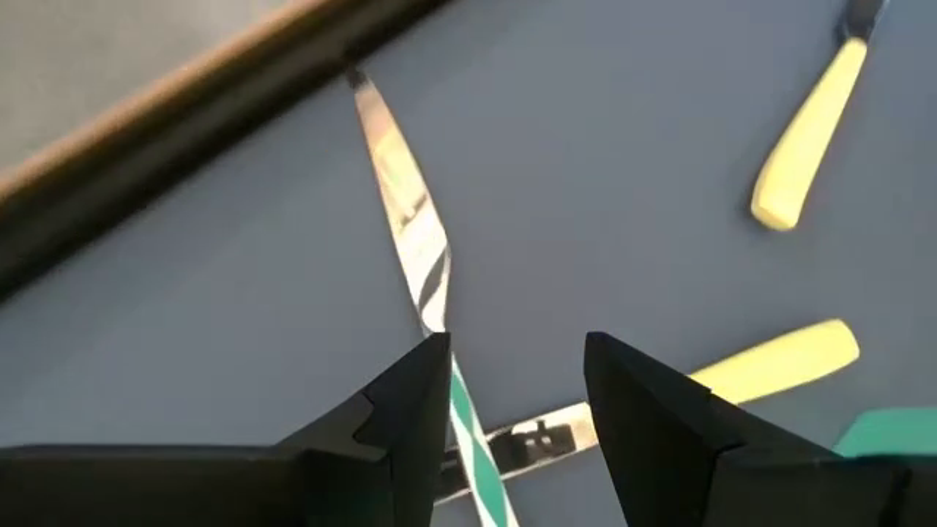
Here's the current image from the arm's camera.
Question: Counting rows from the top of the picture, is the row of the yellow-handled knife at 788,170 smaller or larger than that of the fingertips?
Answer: smaller

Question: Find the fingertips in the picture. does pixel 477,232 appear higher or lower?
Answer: higher

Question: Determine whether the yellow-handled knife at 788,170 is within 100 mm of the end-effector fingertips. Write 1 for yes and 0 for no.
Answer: 0

